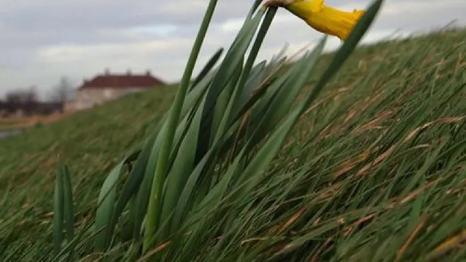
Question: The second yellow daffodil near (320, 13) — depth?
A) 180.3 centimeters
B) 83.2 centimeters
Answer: B

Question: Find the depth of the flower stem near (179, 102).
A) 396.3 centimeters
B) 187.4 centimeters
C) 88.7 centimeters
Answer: C

